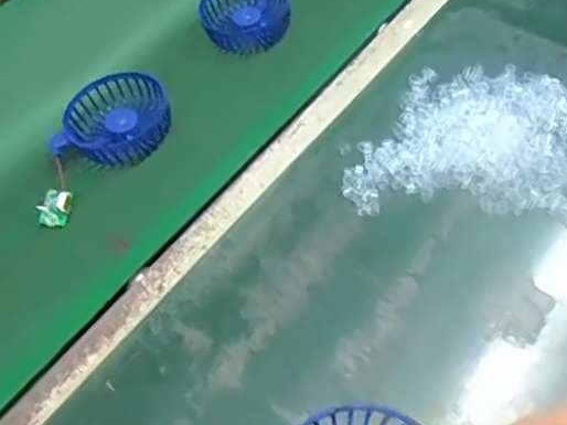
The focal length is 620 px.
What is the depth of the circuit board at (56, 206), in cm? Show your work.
Opposite edges: (54, 189), (54, 228)
True size ≈ 3.2 cm
Apparent size = 228 - 189 = 39 px
Distance from the camera = focal length · true size / apparent size = 620 · 3.2 / 39 = 50.9 cm
